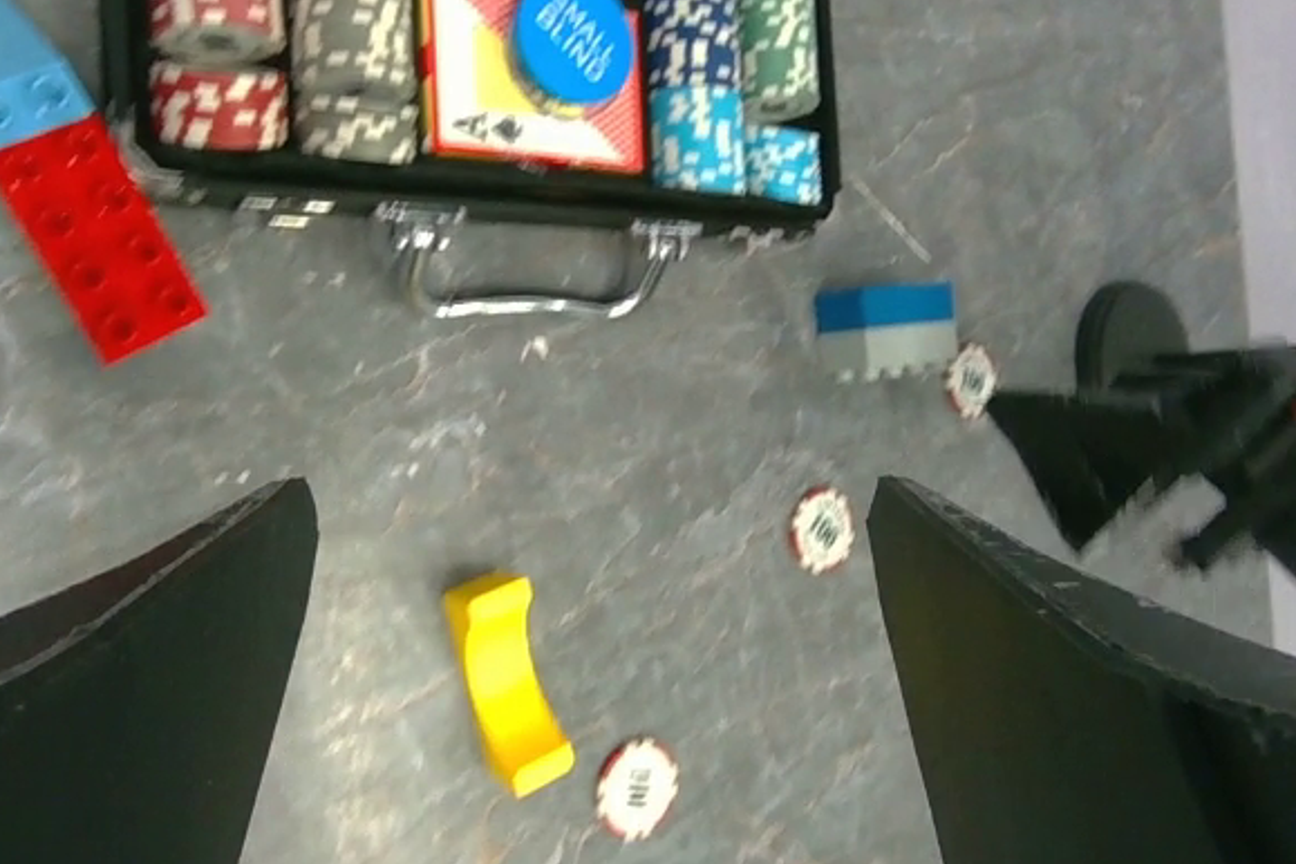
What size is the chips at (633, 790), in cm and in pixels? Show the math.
Actual size ≈ 4.0 cm
Edges: (603, 821), (671, 753)
Size in the image = √((671 - 603)² + (821 - 753)²) = 96 px
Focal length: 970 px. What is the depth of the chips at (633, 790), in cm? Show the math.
Distance from the camera = focal length × actual size / size in the image = 970 × 4.0 / 96 = 40.4 cm
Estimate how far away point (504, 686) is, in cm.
36.9
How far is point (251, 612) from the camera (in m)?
0.120
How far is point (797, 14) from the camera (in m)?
0.412
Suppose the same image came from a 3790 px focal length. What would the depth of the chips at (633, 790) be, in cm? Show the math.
Distance from the camera = focal length × actual size / size in the image = 3790 × 4.0 / 96 = 157.9 cm
